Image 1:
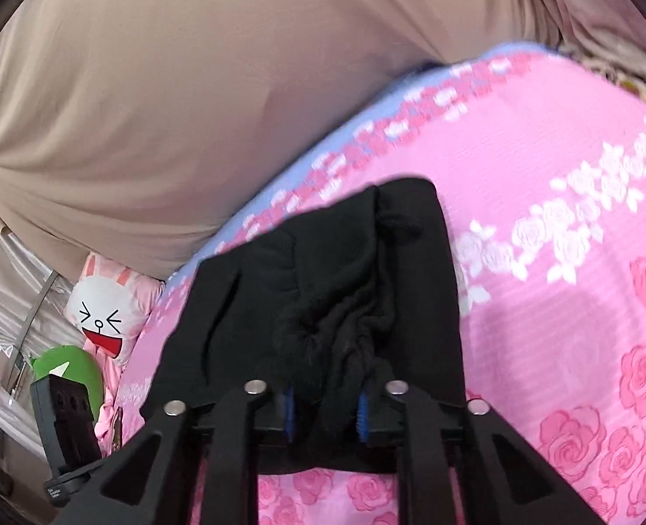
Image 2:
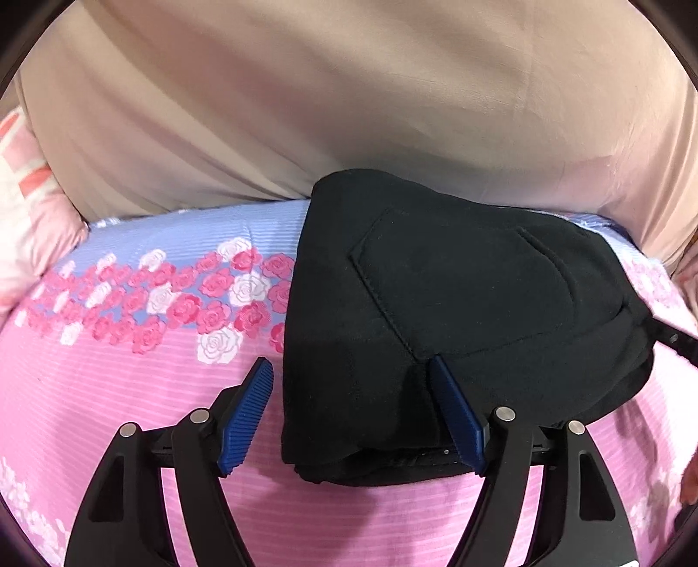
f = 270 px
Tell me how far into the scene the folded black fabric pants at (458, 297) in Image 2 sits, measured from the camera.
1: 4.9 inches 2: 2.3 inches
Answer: 1
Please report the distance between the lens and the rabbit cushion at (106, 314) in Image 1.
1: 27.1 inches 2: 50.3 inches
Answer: 1
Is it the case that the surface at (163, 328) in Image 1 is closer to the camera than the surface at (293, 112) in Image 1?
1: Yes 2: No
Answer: 2
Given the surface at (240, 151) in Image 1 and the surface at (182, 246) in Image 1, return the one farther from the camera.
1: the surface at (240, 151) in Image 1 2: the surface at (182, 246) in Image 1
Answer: 2
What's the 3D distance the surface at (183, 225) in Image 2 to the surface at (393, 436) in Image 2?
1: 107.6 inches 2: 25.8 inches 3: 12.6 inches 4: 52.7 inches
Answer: 3
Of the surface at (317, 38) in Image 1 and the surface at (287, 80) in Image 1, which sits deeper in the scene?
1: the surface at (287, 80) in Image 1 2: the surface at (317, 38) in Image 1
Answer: 1
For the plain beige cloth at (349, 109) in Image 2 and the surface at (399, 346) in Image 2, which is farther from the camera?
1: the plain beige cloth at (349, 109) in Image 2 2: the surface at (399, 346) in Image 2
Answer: 1
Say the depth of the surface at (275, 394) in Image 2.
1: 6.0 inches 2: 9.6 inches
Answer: 1
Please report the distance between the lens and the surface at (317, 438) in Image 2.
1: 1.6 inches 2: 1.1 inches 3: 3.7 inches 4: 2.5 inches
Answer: 3
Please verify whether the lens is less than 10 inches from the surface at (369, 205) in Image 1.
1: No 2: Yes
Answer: 2
